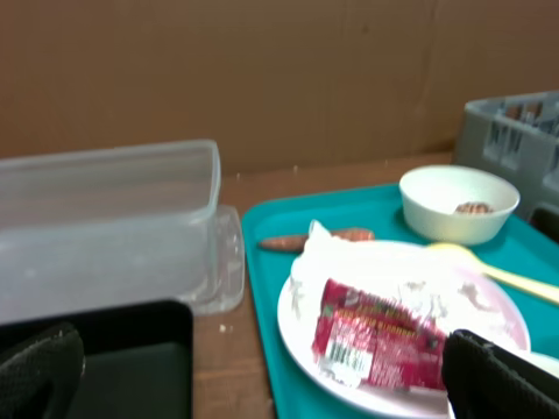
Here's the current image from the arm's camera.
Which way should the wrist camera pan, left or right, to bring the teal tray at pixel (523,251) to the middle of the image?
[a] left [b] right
[b]
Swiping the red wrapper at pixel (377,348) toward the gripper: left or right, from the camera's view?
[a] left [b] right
[a]
